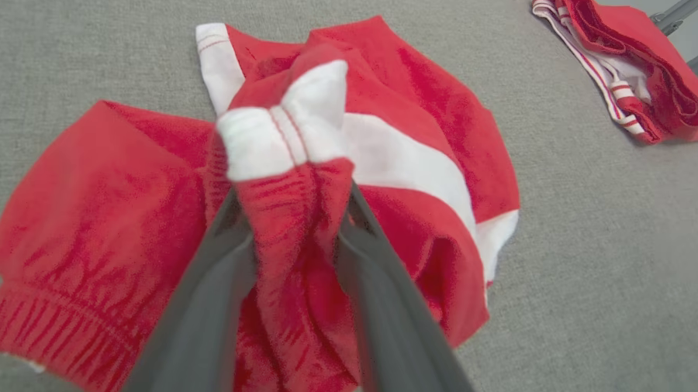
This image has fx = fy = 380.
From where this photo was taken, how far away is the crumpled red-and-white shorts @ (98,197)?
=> around 0.107 m
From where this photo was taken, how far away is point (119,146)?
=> around 0.121 m
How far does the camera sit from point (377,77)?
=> around 0.169 m
